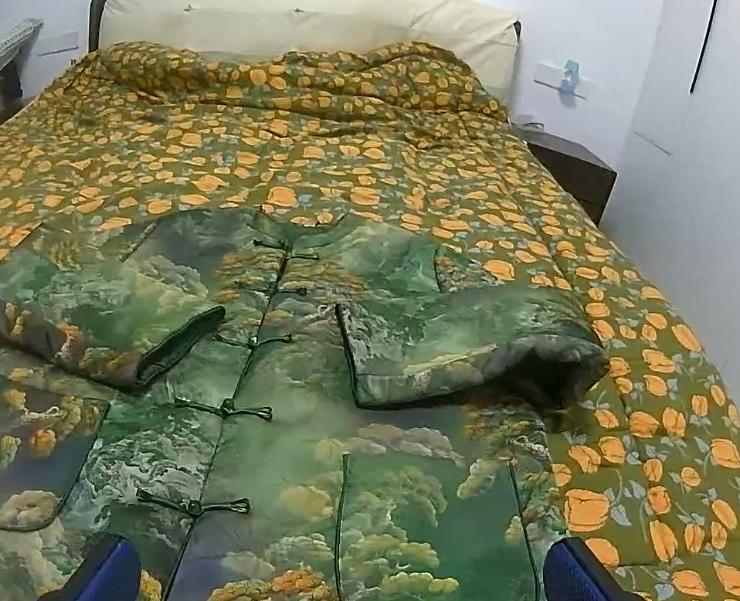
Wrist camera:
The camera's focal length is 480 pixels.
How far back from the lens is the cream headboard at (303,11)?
59.6 in from the camera.

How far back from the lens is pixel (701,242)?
52.8 in from the camera.

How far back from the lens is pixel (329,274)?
22.3 in from the camera.

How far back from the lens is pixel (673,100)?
58.4 in from the camera.

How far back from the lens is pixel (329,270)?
22.7 in from the camera.

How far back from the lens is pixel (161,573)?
9.3 in from the camera.

